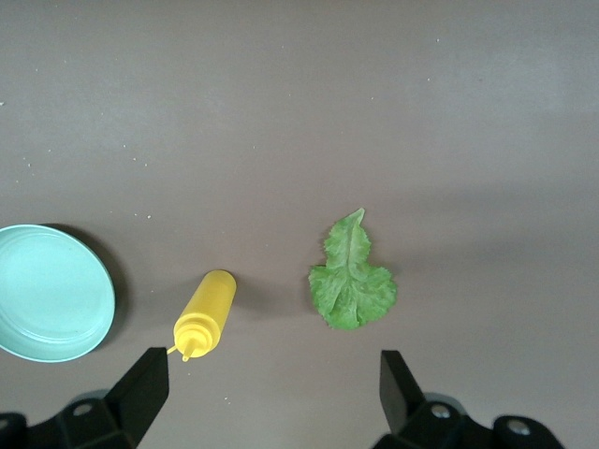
**Question:** In inches, what are the coordinates of the leaf in a camera-aligned frame (x forward, y left, z up) whose origin is the gripper's fingertip point?
**Answer:** (13.0, -3.2, -1.3)

**Question:** In the camera frame (x forward, y left, z up), what are the coordinates of the yellow squeeze bottle if the origin is placed at the point where the gripper's fingertips meet? Use inches.
**Answer:** (7.9, 3.6, -1.5)

